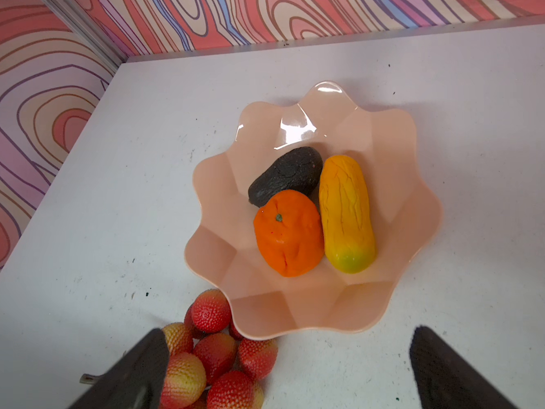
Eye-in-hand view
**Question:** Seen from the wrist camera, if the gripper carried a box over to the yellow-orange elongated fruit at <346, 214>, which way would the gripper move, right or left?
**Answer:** Right.

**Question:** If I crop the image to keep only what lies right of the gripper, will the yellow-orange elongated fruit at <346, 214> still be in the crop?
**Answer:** Yes.

